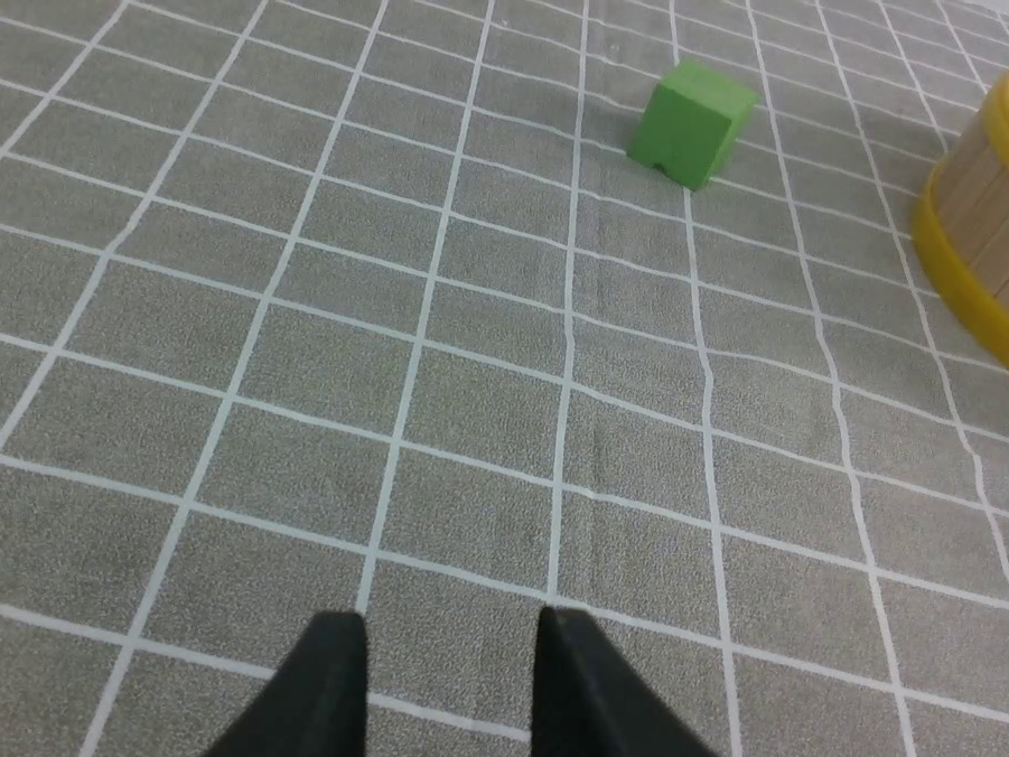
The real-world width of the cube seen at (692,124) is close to 3.8 centimetres.
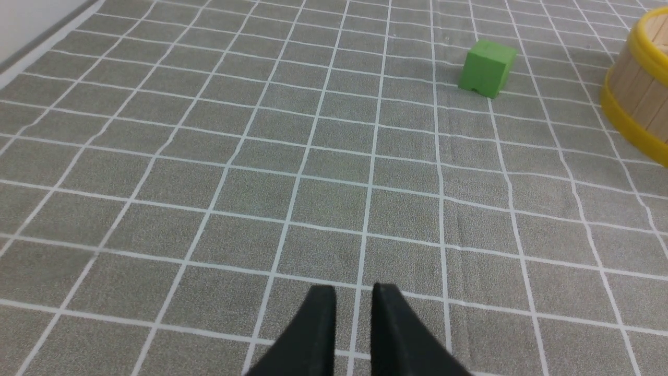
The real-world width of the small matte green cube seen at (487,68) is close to 3.9 centimetres.
